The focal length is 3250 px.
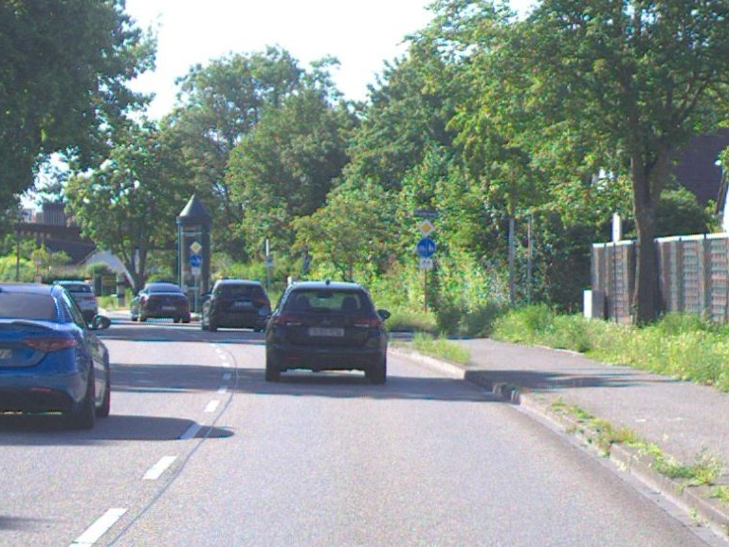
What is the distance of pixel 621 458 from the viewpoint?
28643 mm

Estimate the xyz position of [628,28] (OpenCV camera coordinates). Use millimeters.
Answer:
(4583, -4210, 56265)

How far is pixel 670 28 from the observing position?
56.9 metres

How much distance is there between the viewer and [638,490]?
24.6m

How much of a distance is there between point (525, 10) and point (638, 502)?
4045cm

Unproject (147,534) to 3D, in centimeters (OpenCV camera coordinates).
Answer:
(-129, 154, 1929)

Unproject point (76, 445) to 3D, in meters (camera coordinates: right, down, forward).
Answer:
(-2.61, 1.54, 29.34)

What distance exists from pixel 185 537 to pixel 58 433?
467 inches

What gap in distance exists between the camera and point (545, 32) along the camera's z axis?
57240 mm

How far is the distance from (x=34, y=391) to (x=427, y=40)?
31673 millimetres

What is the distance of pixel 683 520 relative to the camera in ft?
69.4

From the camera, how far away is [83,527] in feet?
65.1

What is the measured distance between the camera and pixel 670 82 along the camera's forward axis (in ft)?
184

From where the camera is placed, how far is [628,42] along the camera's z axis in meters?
58.2

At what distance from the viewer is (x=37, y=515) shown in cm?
2061
